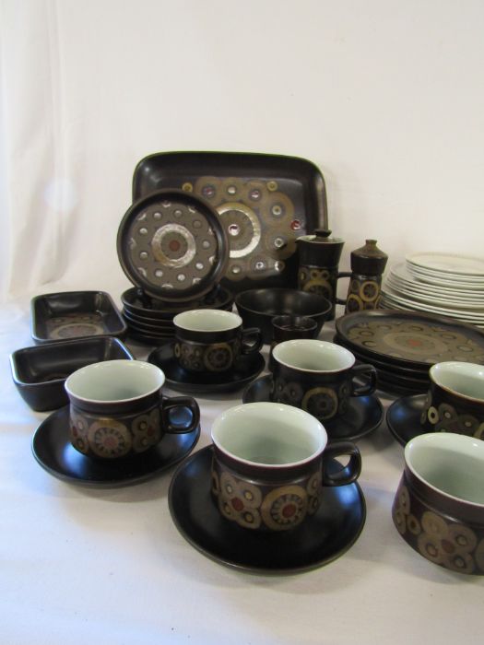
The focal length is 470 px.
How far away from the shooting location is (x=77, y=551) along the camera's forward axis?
445 millimetres

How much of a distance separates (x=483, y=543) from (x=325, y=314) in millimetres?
503

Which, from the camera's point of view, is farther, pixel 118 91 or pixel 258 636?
pixel 118 91

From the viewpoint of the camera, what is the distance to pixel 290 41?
1061mm

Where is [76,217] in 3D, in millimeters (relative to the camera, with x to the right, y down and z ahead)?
(-433, -273, 1238)

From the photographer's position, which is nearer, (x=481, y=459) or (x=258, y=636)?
(x=258, y=636)

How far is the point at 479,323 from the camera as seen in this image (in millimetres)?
924

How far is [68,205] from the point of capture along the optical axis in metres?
1.22

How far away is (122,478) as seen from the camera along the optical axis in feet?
1.66

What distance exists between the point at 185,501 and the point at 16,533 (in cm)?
17

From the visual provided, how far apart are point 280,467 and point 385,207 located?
905 mm

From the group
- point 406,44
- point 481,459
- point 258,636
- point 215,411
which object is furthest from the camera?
point 406,44

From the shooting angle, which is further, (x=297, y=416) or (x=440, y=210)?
(x=440, y=210)

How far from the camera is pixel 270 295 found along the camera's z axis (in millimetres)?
973

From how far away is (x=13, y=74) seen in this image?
3.54 ft

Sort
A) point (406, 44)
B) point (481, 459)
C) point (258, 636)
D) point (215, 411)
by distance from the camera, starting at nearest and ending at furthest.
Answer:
point (258, 636)
point (481, 459)
point (215, 411)
point (406, 44)

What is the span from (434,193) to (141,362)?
2.81ft

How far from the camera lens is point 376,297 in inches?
38.6

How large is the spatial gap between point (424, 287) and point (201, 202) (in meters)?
0.48

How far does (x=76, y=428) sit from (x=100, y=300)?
1.70 feet

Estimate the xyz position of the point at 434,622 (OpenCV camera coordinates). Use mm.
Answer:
(160, 249, 394)

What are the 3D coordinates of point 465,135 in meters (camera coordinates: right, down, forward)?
(0.51, -0.42, 1.08)

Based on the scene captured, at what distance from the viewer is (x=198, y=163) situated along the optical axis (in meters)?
1.08
